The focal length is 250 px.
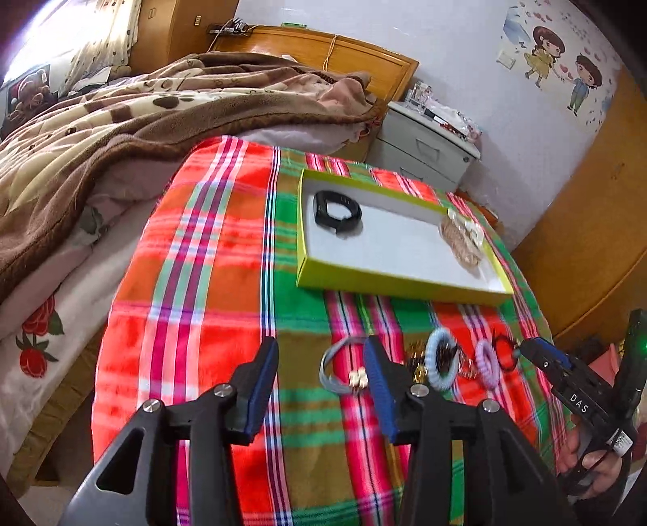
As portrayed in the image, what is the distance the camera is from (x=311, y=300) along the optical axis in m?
0.201

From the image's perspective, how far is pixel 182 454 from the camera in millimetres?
103

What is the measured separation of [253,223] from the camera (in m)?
0.236

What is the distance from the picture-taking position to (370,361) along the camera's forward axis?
0.108 meters

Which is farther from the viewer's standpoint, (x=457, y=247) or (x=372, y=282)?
(x=457, y=247)

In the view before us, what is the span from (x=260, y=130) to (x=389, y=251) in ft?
1.290

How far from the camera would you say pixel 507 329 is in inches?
10.09

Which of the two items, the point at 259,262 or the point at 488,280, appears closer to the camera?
the point at 259,262

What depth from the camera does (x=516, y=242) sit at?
3.825 ft

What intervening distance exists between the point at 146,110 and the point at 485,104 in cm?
147.7

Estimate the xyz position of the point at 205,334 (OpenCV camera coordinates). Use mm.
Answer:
(-78, 38, 155)

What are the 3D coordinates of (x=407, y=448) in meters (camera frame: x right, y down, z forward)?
(0.064, 0.125, 0.143)

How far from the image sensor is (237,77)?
71.2 cm

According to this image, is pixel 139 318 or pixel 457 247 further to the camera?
pixel 457 247

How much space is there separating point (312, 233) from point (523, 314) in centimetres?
34.4

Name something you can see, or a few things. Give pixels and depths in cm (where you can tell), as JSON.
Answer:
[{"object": "shallow lime-green box", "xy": [388, 283], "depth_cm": 20.7}, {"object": "lilac coil tie", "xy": [487, 364]}, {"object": "white bedside cabinet", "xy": [425, 142], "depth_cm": 78.6}, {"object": "black band", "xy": [338, 211]}, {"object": "brown blanket", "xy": [121, 121]}, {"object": "pale blue coil tie", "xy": [443, 358]}]

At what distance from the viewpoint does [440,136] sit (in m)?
0.741

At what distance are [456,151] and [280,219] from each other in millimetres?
854
